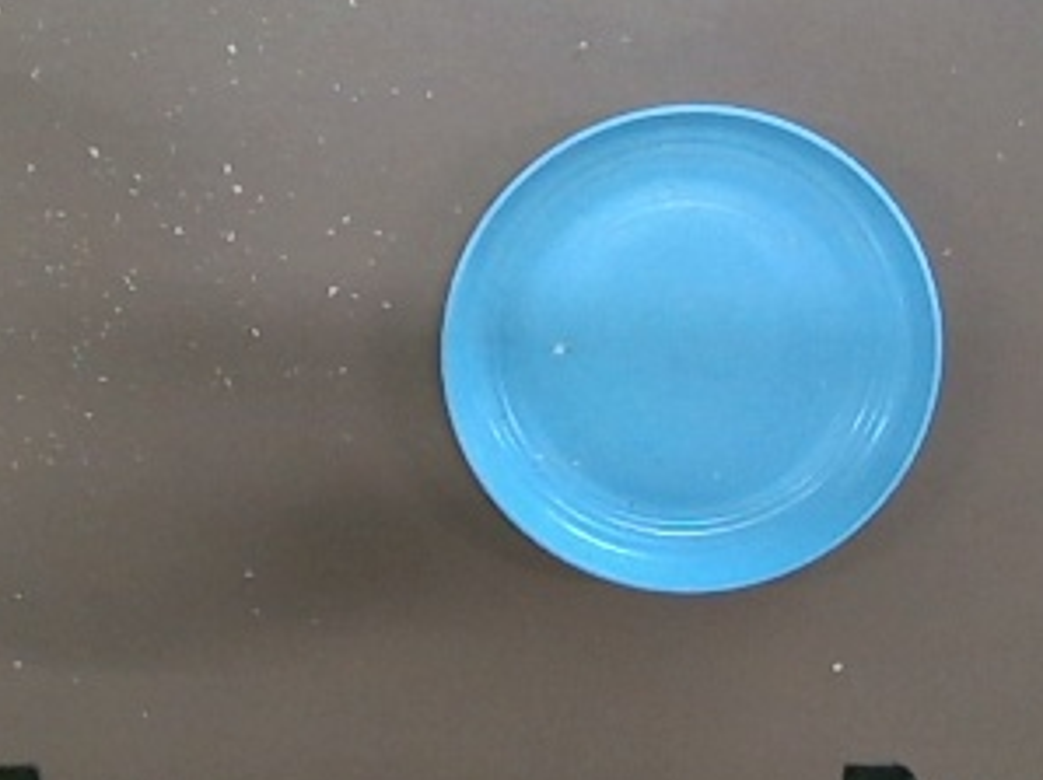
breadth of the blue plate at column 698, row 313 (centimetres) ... 19.8
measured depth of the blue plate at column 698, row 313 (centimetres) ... 55.3
